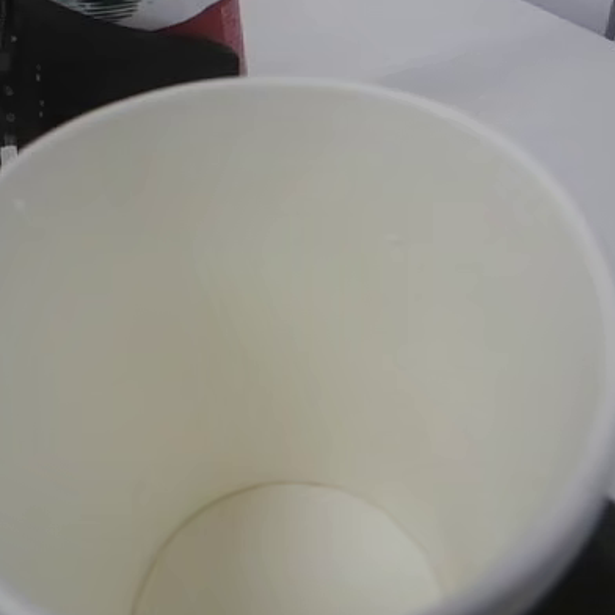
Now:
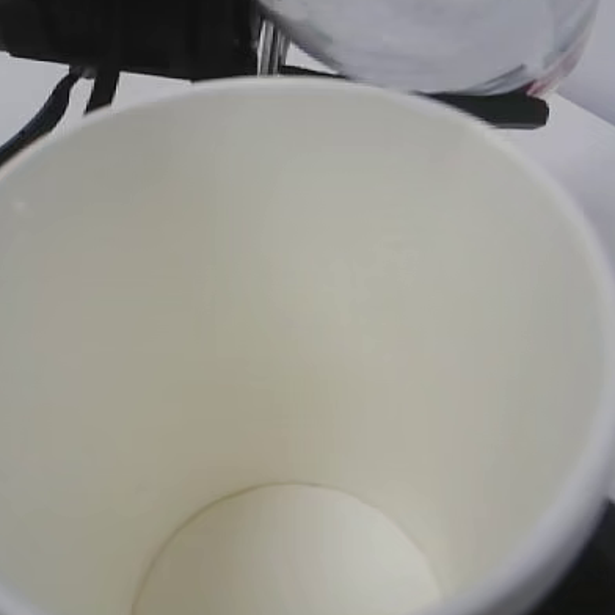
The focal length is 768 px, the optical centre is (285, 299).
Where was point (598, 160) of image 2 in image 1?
[499, 30]
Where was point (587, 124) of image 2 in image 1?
[490, 0]
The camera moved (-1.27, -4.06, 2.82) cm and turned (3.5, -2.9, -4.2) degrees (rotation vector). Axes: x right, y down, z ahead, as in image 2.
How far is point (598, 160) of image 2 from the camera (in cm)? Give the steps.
Match in image 1: (499, 30)
Lens distortion: small
Corrected for the turn = (499, 30) rotated by (-3.5, 2.9, 4.2) degrees = (555, 95)
Parallax in y = 95 - 160 = -65 px
Pixels from centre = 95 - 299 = -204 px
Depth = (focal length · move down - pixels from centre · move ahead) / parallax = (768 · (-4.06) - (-204) · 2.82) / (-65) = (-3118.08 - (-575.28)) / (-65) = -2542.8 / (-65) = 39.1 cm
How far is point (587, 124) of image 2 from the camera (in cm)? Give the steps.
Match in image 1: (490, 0)
Lens distortion: small
Corrected for the turn = (490, 0) rotated by (-3.5, 2.9, 4.2) degrees = (547, 66)
Parallax in y = 66 - 124 = -58 px
Pixels from centre = 66 - 299 = -233 px
Depth = (focal length · move down - pixels from centre · move ahead) / parallax = (768 · (-4.06) - (-233) · 2.82) / (-58) = (-3118.08 - (-657.06)) / (-58) = -2461.02 / (-58) = 42.4 cm
